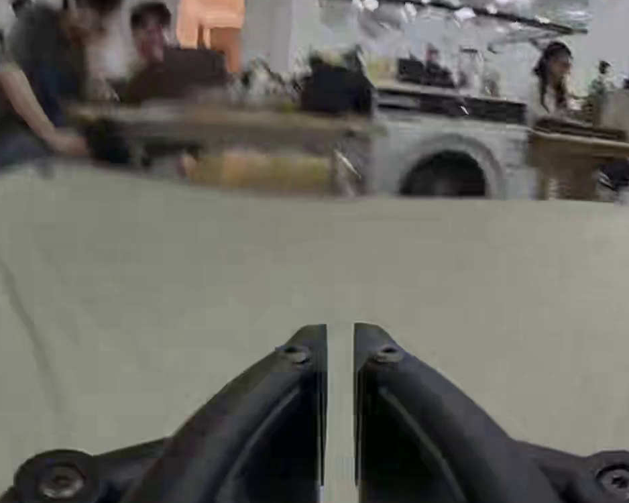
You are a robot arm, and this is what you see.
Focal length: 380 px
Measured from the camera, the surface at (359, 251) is 65.8cm away.
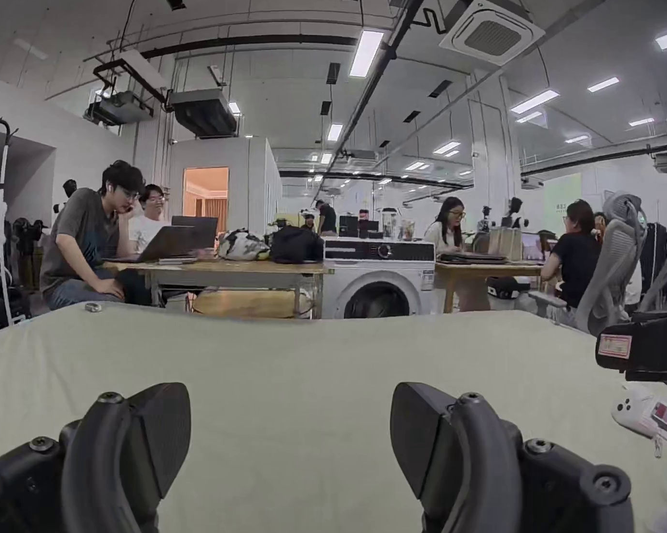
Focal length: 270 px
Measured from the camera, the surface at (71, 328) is 53.9cm away.
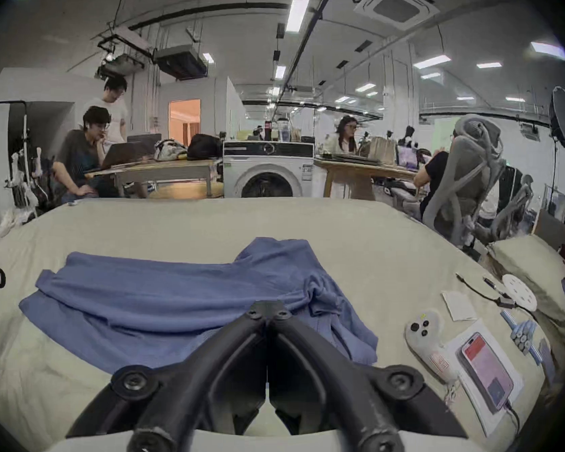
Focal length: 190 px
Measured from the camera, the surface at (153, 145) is 119.4cm away.
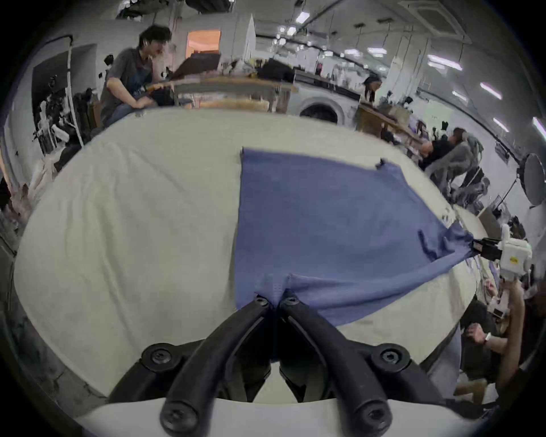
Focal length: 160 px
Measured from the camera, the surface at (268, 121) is 62.3cm away.
